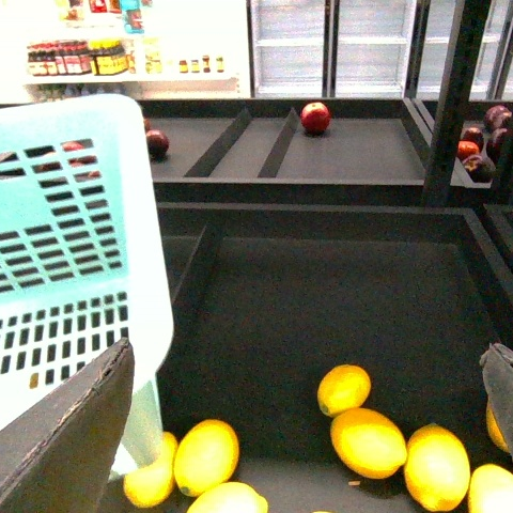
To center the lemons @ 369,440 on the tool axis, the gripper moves 9.3 cm right and 32.5 cm down.
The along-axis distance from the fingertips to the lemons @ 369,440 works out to 22.2 cm.
